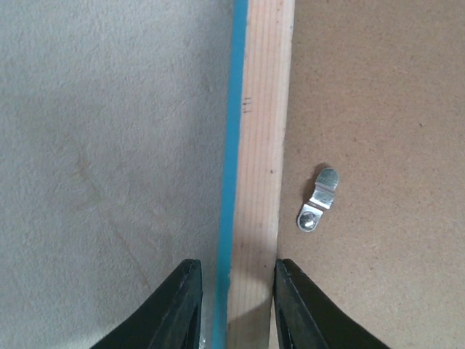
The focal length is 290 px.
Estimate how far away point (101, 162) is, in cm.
9.3
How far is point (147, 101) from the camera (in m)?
0.094
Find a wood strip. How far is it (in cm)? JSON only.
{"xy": [270, 17], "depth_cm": 8.4}
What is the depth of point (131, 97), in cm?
9.3
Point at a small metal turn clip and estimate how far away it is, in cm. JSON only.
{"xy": [322, 199], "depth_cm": 10.3}
